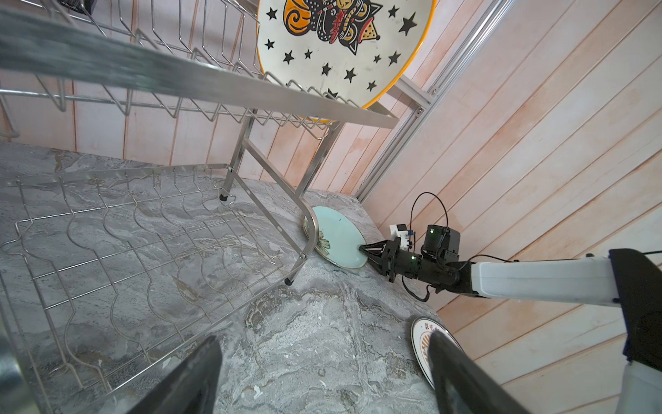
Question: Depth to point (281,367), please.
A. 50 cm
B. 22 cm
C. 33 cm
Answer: C

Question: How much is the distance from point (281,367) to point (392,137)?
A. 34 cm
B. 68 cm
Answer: B

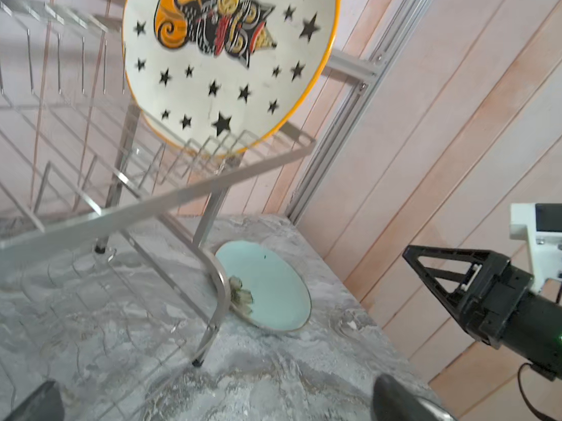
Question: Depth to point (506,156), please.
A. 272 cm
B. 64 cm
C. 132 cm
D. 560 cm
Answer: B

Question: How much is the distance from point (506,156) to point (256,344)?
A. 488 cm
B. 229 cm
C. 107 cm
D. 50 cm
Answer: D

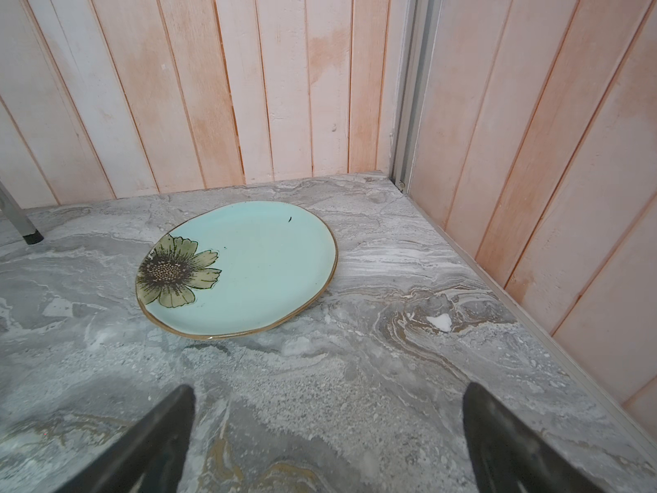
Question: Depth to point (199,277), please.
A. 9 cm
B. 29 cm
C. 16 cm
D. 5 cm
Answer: B

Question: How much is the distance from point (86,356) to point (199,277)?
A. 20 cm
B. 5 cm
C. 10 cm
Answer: C

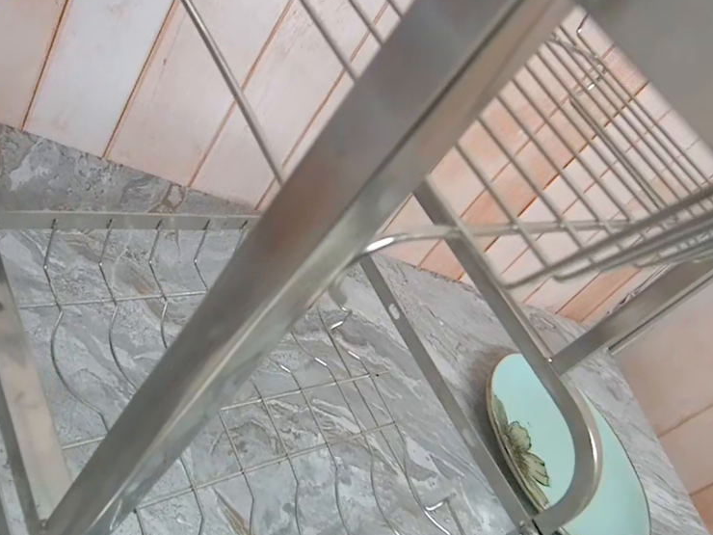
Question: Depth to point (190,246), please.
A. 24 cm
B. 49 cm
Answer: B

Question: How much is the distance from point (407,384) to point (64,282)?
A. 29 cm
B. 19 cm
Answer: A

